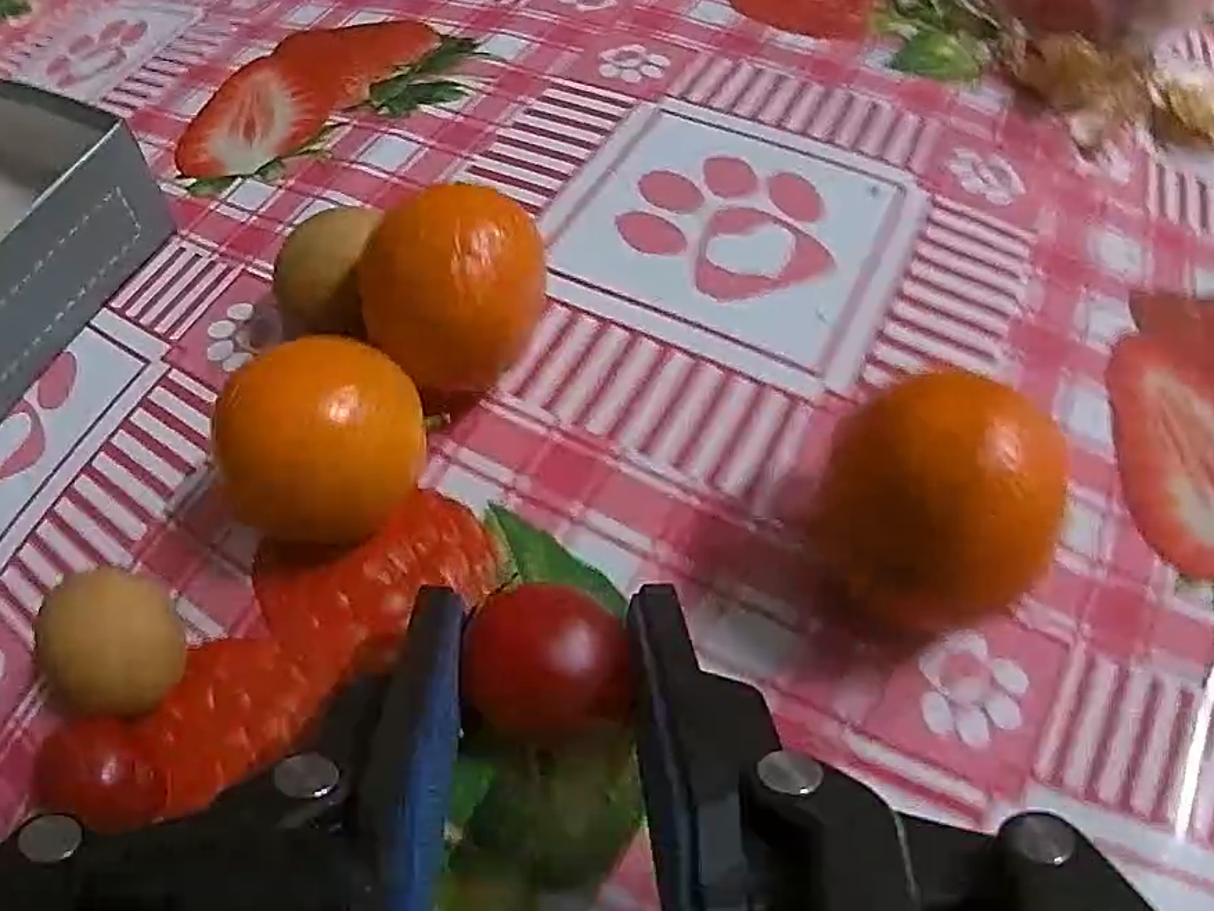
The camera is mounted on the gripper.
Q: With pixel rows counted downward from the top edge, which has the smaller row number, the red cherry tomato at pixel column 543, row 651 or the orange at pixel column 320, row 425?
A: the orange
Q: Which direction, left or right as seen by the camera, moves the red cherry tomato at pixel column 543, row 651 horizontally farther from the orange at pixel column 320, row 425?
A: right
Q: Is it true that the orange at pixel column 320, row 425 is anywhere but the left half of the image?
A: no
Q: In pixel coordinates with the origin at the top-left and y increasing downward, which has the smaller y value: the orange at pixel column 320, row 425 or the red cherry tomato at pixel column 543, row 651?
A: the orange
